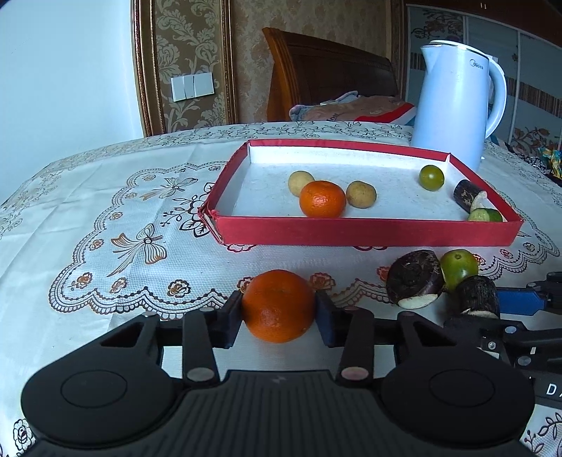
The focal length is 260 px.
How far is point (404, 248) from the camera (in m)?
0.215
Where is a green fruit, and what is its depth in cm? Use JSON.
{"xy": [432, 178], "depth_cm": 28.6}
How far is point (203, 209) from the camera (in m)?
0.210
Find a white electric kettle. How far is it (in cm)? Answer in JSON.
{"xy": [453, 122], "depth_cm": 35.0}
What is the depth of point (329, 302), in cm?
12.1
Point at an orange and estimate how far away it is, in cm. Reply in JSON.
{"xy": [278, 300], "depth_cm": 12.9}
